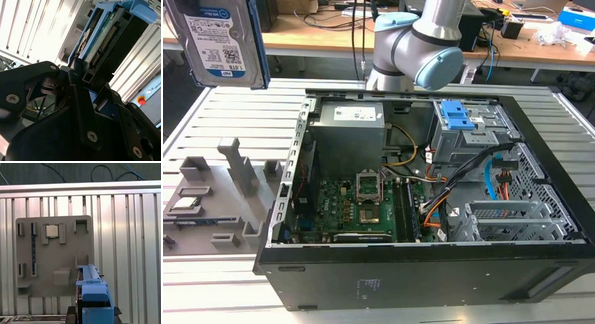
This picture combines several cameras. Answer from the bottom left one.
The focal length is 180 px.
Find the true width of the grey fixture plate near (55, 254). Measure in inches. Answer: 8.2 inches.
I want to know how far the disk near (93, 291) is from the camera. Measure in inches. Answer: 5.1 inches.
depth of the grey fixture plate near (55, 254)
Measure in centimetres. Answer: 48.9 centimetres.
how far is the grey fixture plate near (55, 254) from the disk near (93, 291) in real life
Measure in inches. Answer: 14.5 inches.
